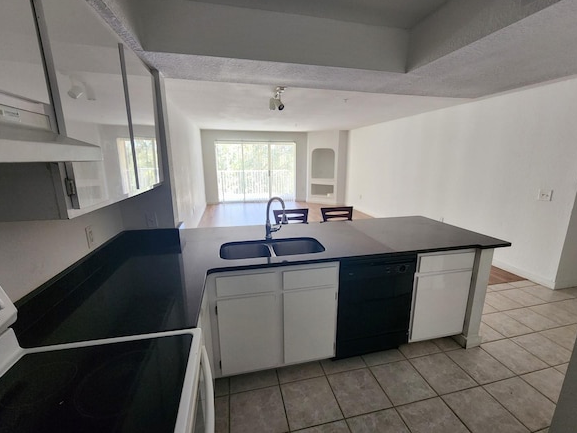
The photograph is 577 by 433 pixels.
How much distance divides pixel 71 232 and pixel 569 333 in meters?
3.86

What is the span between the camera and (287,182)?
917 cm

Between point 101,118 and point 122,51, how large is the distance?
19.4 inches

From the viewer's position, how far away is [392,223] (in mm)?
2536

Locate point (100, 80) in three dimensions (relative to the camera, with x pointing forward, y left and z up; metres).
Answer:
(1.03, 0.70, 0.50)

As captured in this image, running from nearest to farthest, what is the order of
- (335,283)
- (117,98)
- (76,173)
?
(76,173)
(117,98)
(335,283)

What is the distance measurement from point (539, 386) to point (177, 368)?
7.74ft

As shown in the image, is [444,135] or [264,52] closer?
[264,52]

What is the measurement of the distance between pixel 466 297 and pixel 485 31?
5.89 feet

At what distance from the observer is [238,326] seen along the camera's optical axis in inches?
65.6

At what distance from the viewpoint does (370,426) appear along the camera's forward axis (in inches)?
57.5

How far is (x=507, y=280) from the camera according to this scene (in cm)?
314

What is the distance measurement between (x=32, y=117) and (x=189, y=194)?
4576 mm

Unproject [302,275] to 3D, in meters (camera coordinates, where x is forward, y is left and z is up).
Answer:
(1.67, -0.10, -0.38)

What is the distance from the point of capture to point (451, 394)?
1.64m

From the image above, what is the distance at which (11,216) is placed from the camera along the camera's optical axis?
84 cm

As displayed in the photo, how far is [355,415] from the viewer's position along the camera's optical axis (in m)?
1.53

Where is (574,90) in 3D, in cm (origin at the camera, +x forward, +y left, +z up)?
(264, -300, 132)

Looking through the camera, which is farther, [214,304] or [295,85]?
[295,85]

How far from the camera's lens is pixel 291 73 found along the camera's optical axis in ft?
6.50

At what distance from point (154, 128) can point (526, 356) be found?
3.22m

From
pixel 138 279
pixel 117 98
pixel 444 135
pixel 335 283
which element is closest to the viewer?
pixel 117 98

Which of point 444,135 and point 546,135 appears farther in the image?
point 444,135
